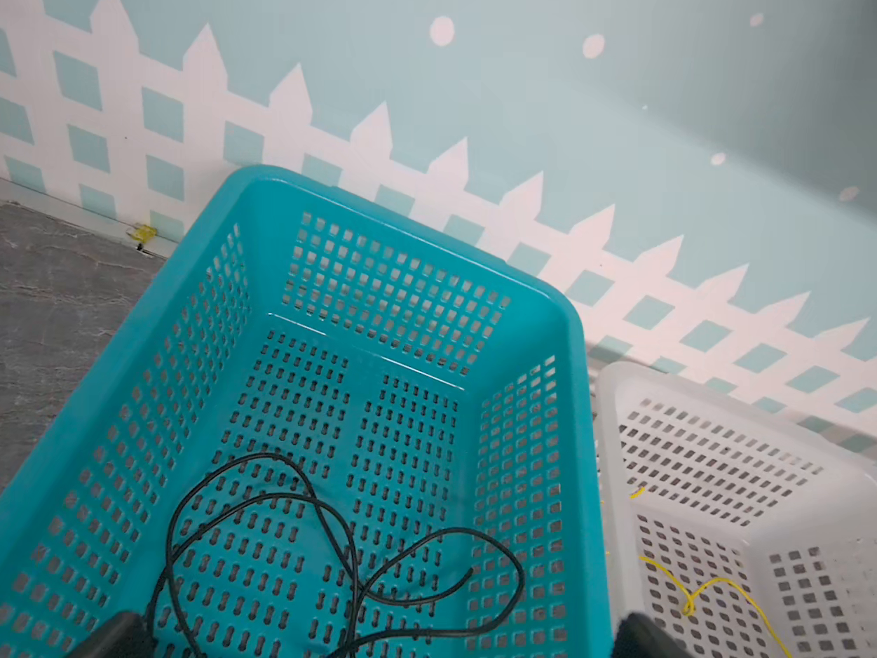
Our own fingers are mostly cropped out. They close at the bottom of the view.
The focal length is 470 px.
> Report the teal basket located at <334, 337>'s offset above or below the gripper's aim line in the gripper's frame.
Down by 6.2 centimetres
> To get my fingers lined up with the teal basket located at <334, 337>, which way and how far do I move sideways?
Left by 3.2 centimetres
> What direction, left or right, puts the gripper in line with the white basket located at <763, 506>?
Right
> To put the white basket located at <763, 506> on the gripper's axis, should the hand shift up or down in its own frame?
Down
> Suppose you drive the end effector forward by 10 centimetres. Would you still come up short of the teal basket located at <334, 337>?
Yes
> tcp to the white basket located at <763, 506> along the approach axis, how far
Approx. 23.9 centimetres
